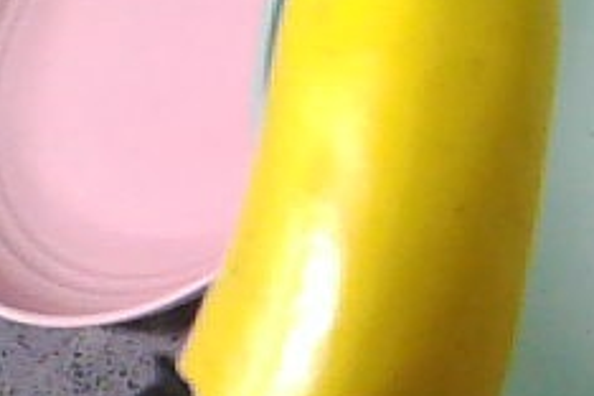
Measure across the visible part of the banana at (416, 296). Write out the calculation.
Physical size ≈ 4.2 cm
Edges: (233, 250), (516, 321)
Size in pixels = sqrt((516 - 233)^2 + (321 - 250)^2) = 292 px
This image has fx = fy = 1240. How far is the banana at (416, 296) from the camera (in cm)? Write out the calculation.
Depth = focal length * physical size / size in pixels = 1240 * 4.2 / 292 = 17.8 cm
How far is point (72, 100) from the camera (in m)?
0.425
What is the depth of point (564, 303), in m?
0.307
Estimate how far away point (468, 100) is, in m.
0.168
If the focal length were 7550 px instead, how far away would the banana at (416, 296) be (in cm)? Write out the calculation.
Depth = focal length * physical size / size in pixels = 7550 * 4.2 / 292 = 108.6 cm
